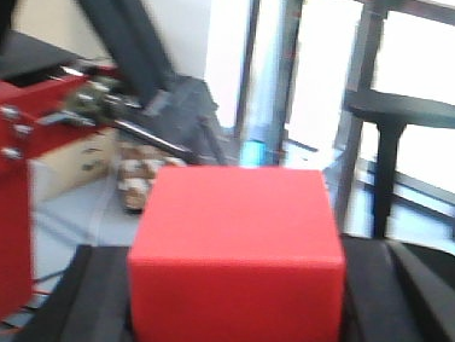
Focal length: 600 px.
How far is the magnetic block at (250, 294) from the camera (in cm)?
8.6
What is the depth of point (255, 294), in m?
0.086
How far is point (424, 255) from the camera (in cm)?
104.6
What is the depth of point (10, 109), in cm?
71.3
